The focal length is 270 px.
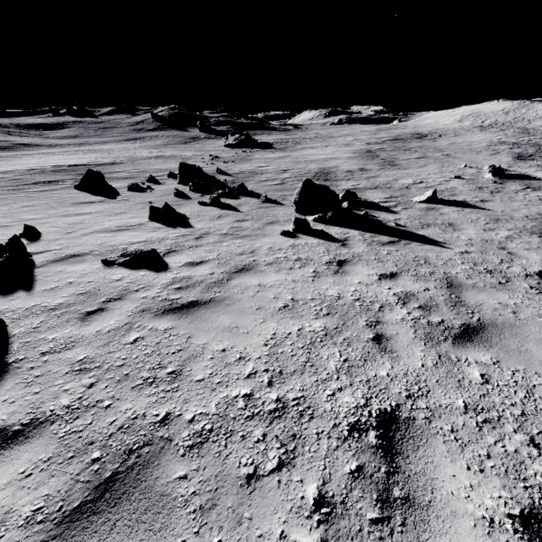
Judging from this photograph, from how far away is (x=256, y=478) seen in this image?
2.01 meters

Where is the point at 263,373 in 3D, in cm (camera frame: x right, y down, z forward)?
(-8, 113, 298)

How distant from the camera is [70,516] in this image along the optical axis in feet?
5.85

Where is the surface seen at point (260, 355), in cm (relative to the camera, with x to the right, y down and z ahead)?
(-13, 101, 326)

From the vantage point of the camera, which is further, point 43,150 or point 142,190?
point 43,150

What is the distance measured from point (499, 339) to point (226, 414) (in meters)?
3.69

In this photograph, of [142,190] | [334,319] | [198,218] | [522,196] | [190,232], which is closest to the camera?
[334,319]

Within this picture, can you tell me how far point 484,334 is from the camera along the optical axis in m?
3.73

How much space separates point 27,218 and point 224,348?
447 inches

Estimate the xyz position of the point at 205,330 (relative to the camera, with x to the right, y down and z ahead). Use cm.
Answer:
(-89, 81, 369)

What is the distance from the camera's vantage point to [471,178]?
17328mm

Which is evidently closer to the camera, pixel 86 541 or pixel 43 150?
pixel 86 541

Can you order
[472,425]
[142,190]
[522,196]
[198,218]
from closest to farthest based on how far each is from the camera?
[472,425]
[198,218]
[522,196]
[142,190]

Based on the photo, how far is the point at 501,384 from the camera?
2.92 meters

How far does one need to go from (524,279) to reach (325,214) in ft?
18.4

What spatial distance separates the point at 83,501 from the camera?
1.86m

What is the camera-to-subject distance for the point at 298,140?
53750 mm

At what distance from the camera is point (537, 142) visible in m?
33.3

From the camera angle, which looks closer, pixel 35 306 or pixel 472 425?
pixel 472 425

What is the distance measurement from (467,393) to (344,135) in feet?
213

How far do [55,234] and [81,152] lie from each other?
131ft

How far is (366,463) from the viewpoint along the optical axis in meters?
2.13

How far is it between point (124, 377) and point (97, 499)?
117 centimetres
